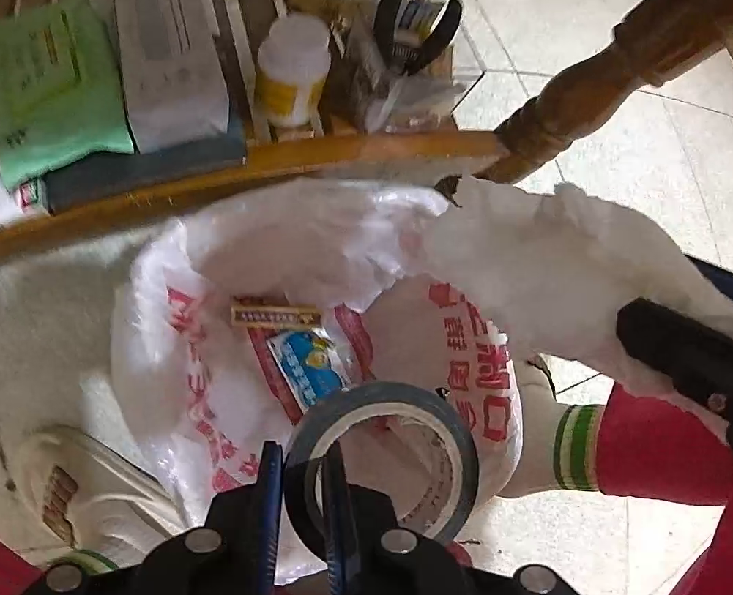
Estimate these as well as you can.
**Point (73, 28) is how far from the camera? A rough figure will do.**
around 9 inches

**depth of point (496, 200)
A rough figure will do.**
around 5 inches

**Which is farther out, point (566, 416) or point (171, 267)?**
point (566, 416)

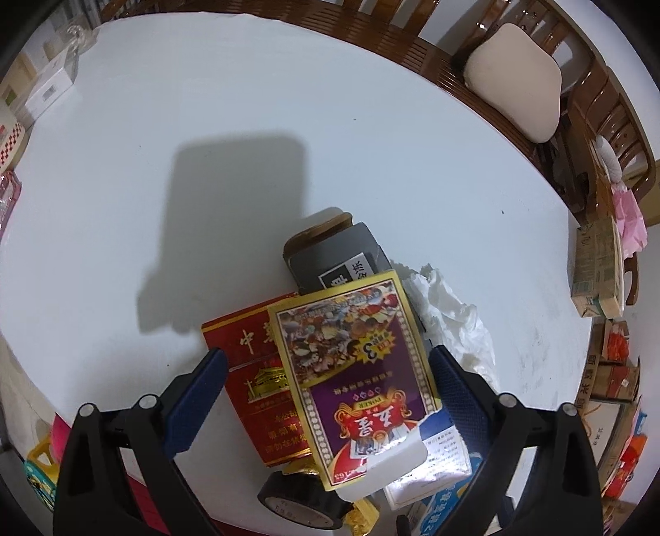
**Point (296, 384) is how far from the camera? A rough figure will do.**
around 4 inches

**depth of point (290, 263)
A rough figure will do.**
around 5 inches

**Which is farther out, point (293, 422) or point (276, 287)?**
point (276, 287)

